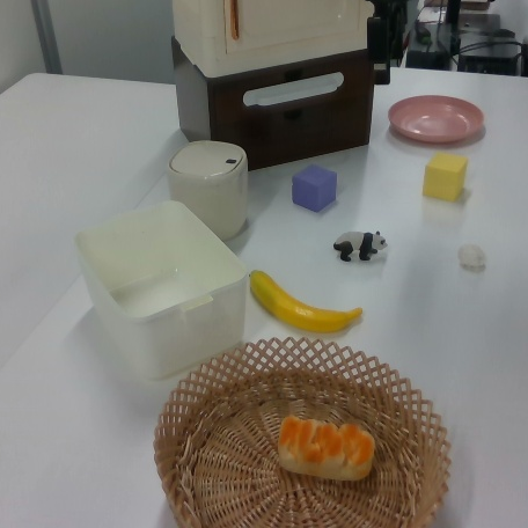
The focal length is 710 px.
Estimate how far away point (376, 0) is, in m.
0.97
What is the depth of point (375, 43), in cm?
96.7
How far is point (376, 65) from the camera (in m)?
1.00
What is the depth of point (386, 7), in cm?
96.7
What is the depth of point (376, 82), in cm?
101.9
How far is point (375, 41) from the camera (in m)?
0.96
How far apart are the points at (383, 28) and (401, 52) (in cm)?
13.9
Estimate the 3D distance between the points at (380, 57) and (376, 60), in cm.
0.7
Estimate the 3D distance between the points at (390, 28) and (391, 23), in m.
0.006
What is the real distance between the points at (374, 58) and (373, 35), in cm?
3.2
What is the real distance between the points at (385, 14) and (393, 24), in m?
0.02
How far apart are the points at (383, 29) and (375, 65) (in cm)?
6.0
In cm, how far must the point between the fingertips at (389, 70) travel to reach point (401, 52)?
4.5
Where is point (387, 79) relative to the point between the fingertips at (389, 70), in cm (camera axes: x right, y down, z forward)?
-1.4, 2.4, -4.2
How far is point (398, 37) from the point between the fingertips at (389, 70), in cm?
5.5
